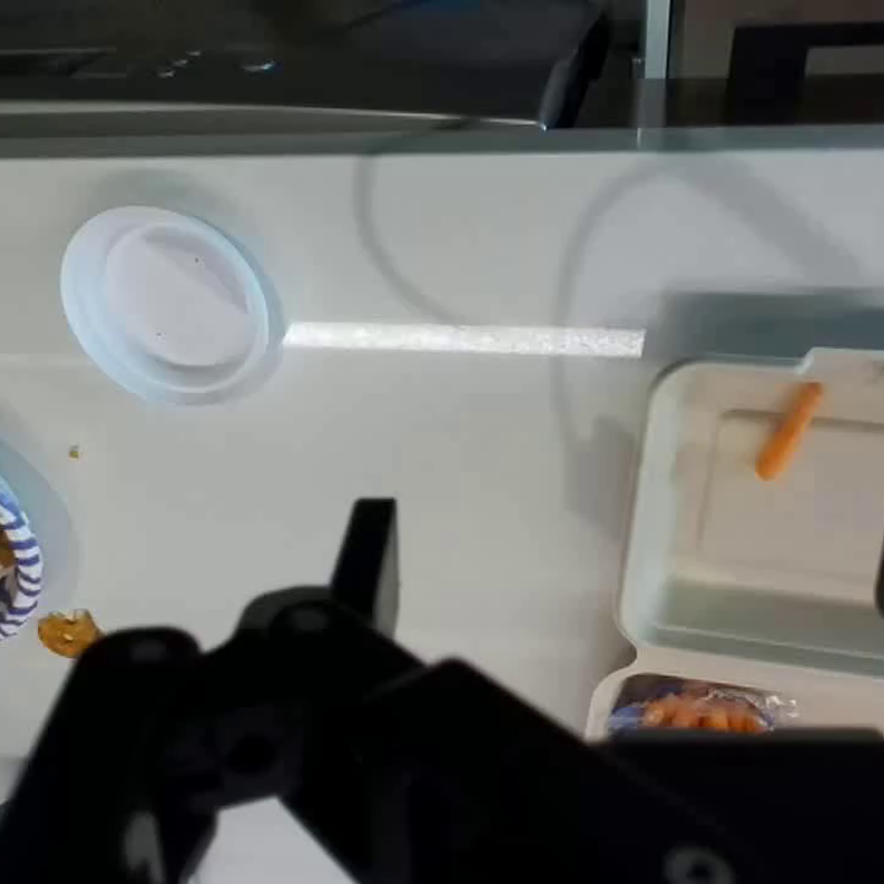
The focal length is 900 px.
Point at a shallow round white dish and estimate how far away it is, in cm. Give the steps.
Position in the image: (168, 302)
Opposite edges: (92, 218), (240, 391)
Apparent size = sqrt((240 - 92)^2 + (391 - 218)^2) = 228 px
Physical size: about 9.8 cm
Distance = focal length * physical size / apparent size = 900 * 9.8 / 228 = 38.7 cm
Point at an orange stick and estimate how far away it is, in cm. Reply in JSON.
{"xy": [780, 449], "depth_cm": 37.9}
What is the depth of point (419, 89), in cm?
37.9
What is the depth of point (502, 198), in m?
0.36
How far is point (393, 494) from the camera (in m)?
0.44
